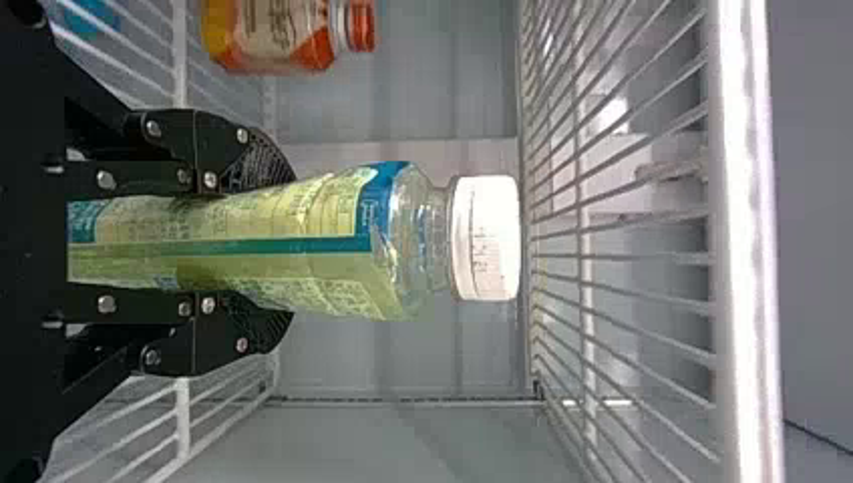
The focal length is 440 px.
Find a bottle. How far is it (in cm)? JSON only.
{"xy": [345, 244], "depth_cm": 12.7}
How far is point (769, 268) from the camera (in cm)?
12.7
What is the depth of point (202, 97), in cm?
40.4
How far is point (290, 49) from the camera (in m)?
0.335
